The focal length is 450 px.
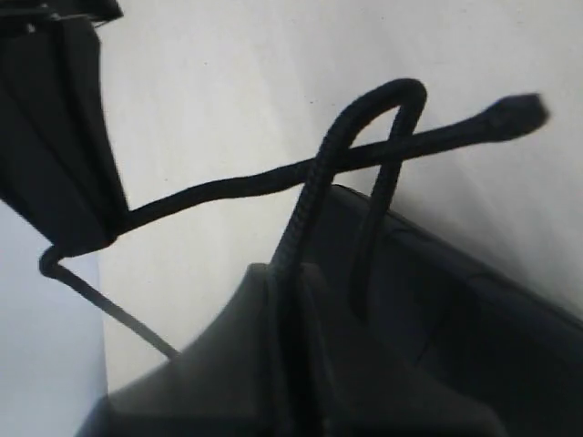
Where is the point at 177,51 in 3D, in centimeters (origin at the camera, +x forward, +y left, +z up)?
(50.2, 12.5, 16.3)

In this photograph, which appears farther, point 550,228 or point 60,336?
point 60,336

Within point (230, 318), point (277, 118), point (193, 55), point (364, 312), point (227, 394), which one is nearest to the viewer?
point (227, 394)

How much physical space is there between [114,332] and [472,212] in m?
0.411

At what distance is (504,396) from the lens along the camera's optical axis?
0.520ft

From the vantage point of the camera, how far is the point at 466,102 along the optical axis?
0.802 ft

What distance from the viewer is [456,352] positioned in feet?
0.563

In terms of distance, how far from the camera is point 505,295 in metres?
0.169

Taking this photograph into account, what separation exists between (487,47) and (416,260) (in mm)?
129

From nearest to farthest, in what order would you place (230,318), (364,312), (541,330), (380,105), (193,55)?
(230,318) → (380,105) → (541,330) → (364,312) → (193,55)

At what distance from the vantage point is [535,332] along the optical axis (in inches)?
6.18

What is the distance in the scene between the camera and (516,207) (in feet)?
0.712

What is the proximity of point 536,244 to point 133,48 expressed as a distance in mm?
544

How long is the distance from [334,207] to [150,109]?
37.0 cm

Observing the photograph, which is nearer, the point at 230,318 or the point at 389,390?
the point at 389,390

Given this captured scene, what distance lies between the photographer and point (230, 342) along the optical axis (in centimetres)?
7.6

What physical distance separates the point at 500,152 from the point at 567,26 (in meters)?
0.065

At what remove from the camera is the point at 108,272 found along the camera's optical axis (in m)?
0.529

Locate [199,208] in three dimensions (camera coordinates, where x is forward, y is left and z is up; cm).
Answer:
(41.7, 8.4, -1.0)

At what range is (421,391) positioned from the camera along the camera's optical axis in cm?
6.2

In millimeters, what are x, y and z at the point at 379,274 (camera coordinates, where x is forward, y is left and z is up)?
(199, -40, -34)

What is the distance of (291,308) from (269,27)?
335mm

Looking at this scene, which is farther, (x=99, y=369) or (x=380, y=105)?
(x=99, y=369)
